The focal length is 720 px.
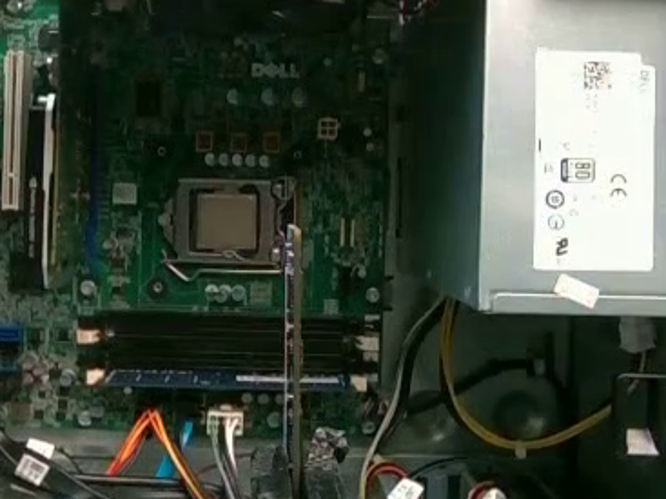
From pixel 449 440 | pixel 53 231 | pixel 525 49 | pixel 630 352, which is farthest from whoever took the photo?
pixel 449 440

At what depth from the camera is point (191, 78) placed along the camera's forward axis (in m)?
0.385

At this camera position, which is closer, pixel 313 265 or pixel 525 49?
pixel 525 49

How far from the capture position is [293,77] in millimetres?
391

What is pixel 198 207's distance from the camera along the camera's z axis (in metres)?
0.384

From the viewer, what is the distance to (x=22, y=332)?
379mm

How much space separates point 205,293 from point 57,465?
0.381 ft

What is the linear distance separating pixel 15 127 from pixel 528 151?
25.9cm

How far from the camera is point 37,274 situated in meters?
0.318

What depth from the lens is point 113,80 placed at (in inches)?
14.96

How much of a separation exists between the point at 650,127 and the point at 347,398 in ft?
0.706

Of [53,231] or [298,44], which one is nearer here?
[53,231]

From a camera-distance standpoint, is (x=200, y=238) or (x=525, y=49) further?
(x=200, y=238)

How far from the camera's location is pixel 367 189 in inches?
15.78

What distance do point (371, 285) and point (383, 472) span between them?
0.321 ft

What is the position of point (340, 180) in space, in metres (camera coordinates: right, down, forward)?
(0.003, -0.038, 0.399)

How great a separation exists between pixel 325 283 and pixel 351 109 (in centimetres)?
9.7

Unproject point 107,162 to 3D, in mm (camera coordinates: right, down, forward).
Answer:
(-124, -48, 383)

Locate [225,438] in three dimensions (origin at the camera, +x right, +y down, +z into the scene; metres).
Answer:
(-0.054, 0.095, 0.366)

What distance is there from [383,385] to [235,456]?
3.73 inches

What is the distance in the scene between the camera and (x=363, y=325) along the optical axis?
397mm

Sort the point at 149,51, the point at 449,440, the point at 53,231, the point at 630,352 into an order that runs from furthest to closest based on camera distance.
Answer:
the point at 449,440, the point at 149,51, the point at 630,352, the point at 53,231

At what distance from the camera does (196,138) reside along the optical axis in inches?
15.11
